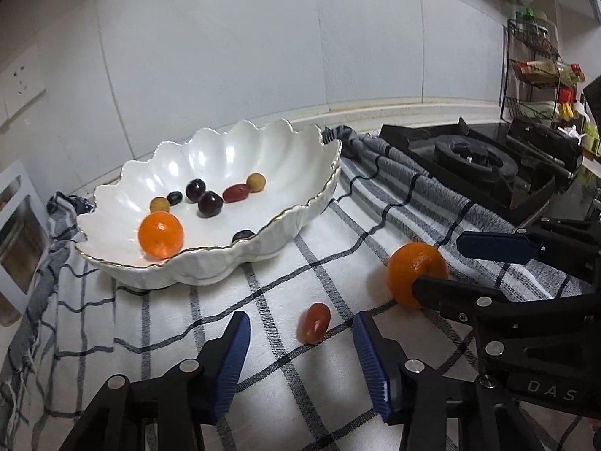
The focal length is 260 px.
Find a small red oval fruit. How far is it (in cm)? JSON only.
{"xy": [312, 330], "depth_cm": 16.2}
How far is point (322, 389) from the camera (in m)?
0.142
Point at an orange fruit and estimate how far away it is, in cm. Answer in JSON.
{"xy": [415, 259], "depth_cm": 16.2}
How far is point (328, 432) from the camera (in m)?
0.121
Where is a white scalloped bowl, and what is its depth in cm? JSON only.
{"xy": [300, 168], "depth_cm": 29.4}
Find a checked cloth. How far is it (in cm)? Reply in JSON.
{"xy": [300, 440], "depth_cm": 11.9}
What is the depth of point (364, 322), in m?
0.108
